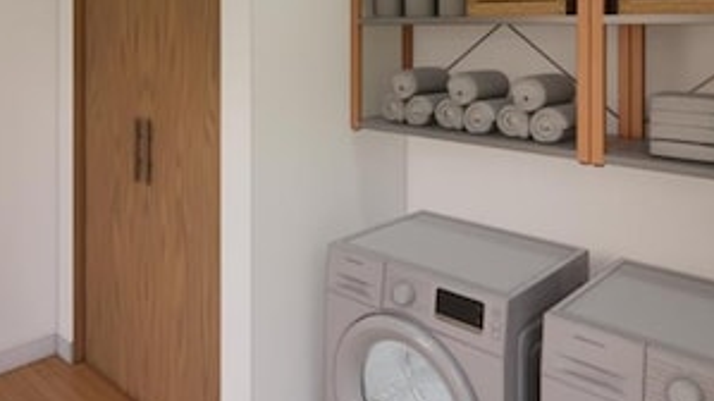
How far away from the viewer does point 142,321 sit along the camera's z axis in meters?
2.92

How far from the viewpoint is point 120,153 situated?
294 centimetres

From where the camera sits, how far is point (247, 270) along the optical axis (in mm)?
2334

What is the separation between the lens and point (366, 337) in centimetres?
219

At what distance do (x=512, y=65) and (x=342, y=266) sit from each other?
940 mm

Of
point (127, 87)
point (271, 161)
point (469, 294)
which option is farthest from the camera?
point (127, 87)

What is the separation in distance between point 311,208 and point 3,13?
164 centimetres

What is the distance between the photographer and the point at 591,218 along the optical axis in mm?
2416

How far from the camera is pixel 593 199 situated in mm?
2400

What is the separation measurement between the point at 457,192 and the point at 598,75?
2.75 feet

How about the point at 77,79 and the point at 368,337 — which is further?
the point at 77,79

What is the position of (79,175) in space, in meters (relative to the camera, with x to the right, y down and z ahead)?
(-1.26, -0.11, 3.14)

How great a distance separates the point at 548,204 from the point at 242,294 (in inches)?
42.2

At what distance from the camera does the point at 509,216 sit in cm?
261

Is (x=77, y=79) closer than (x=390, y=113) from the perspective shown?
No

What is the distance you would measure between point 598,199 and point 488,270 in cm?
51

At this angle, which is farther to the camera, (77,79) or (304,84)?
(77,79)

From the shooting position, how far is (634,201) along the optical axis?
7.60 ft

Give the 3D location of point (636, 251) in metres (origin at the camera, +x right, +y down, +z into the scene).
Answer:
(0.85, 0.15, 2.33)

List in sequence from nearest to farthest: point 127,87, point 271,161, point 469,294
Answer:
point 469,294 < point 271,161 < point 127,87

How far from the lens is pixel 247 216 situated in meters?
2.31

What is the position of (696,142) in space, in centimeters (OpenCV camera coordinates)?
(85, -15, 192)

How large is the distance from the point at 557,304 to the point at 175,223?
142 centimetres
